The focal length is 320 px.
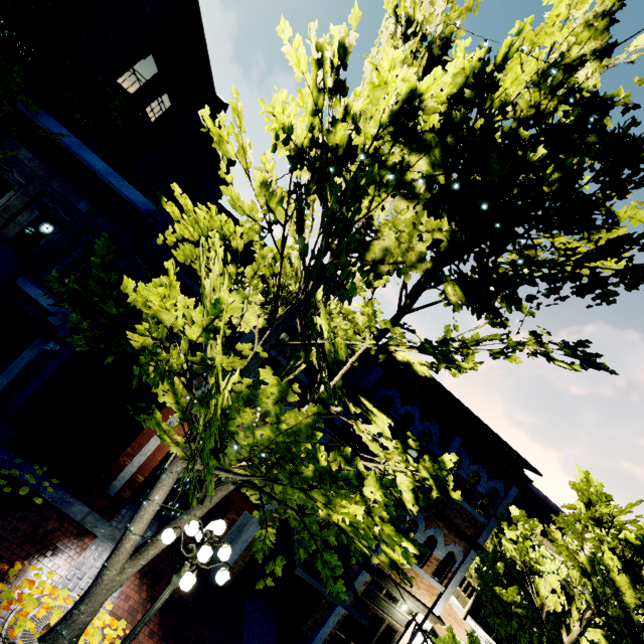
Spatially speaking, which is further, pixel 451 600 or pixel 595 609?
pixel 451 600

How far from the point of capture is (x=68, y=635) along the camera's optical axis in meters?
5.89

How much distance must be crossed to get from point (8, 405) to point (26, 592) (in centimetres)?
586

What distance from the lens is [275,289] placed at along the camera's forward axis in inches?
328

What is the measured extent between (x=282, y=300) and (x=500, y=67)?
5.87 m

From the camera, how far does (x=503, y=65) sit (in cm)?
493

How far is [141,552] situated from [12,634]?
222cm

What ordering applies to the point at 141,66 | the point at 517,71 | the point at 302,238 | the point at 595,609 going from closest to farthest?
the point at 302,238 → the point at 517,71 → the point at 595,609 → the point at 141,66

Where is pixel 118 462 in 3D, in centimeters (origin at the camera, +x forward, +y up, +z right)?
(1048, -457, -663)

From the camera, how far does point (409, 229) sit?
5312mm

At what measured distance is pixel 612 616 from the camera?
765cm

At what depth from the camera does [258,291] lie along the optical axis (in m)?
7.34

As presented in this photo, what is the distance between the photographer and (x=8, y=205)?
30.8ft

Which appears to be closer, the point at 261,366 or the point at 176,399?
the point at 176,399

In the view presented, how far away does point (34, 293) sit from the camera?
9.19m

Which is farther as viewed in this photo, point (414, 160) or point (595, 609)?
point (595, 609)

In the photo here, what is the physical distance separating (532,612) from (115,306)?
43.9ft

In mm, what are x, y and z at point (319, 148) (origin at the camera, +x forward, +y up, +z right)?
(4738, 2554, -37)

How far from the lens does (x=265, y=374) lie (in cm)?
508

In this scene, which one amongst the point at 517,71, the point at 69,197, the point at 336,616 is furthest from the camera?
the point at 336,616

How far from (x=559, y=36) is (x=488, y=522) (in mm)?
14133

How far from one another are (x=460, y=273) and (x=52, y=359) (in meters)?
12.1

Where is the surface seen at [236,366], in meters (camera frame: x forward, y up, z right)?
(4.85, -0.67, -1.28)
